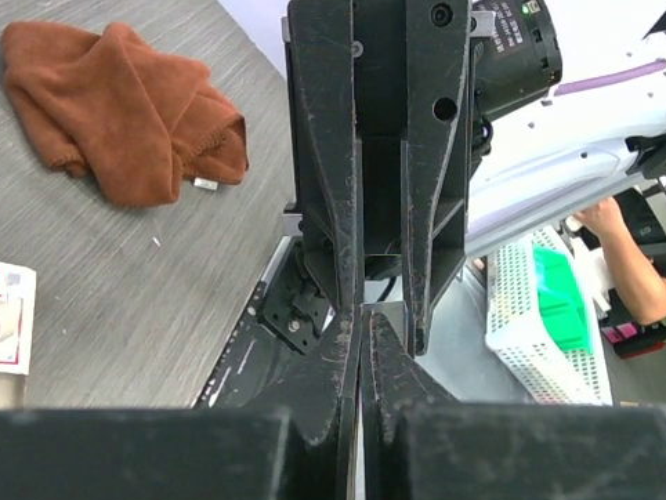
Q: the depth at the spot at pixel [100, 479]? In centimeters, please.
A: It's about 3.3 centimeters away.
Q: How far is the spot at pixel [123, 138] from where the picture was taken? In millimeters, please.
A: Depth: 424 millimeters.
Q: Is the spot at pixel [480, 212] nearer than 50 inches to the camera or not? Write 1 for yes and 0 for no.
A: 1
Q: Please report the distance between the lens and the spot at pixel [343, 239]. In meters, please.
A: Somewhere near 0.167 meters.
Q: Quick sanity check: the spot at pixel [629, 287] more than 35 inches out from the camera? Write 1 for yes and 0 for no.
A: 1
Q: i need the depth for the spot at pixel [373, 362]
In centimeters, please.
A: 10.2 centimeters.
